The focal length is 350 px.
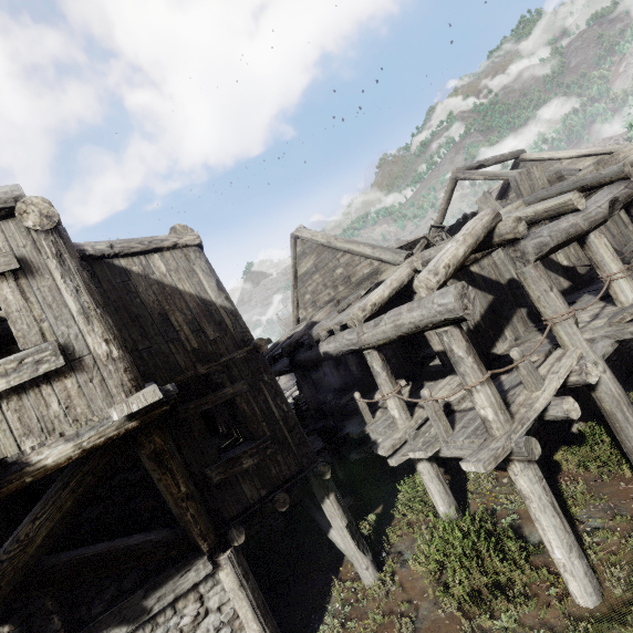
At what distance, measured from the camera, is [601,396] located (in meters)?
6.24

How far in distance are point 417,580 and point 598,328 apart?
6.02 m

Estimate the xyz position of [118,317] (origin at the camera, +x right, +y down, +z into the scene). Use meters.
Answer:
(-3.61, 0.01, 6.41)

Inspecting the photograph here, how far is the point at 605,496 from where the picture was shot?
6613mm

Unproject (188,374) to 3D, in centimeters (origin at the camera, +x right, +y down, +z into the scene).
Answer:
(-238, 108, 656)

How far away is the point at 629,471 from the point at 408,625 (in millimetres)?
4977

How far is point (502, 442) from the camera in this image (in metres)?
5.17

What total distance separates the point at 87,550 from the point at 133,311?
12.2 ft

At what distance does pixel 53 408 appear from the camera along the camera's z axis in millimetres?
3827

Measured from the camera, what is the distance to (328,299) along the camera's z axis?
1311 cm

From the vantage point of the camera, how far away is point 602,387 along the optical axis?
6192mm

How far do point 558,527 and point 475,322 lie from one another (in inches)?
176

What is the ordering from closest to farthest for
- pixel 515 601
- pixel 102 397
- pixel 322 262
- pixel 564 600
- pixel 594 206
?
pixel 102 397 → pixel 564 600 → pixel 515 601 → pixel 594 206 → pixel 322 262

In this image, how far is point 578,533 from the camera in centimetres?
627

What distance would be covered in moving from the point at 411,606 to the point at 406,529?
6.15ft

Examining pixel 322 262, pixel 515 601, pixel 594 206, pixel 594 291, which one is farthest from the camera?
pixel 322 262

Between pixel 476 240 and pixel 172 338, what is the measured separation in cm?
592

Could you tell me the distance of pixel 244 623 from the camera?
594cm

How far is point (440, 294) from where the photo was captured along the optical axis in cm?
562

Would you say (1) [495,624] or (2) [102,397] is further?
(1) [495,624]

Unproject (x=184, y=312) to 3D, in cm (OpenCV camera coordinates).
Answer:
(-259, -8, 688)

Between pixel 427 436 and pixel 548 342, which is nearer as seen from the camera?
pixel 427 436

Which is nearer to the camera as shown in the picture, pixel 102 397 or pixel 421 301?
pixel 102 397
